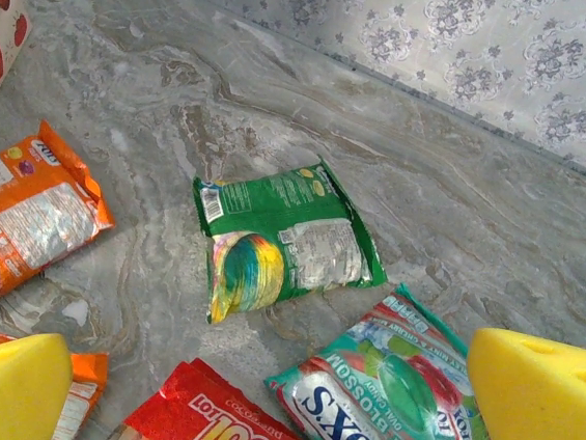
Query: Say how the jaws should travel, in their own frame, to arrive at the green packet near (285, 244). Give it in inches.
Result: Right 0.6 inches, then down 4.1 inches, then forward 8.4 inches.
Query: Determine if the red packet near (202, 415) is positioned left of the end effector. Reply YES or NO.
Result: YES.
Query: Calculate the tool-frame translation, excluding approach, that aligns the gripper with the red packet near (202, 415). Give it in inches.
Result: Left 1.6 inches, then down 6.3 inches.
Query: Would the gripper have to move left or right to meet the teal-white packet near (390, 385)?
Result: Right.
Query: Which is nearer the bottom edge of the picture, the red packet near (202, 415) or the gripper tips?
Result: The red packet near (202, 415).
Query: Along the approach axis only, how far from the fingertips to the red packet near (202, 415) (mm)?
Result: 102 millimeters.
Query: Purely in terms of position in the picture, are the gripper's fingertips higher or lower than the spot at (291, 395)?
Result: Higher.
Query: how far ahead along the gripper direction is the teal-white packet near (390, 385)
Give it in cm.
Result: 13.2 centimeters.
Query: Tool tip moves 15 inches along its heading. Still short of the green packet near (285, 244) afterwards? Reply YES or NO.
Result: NO.
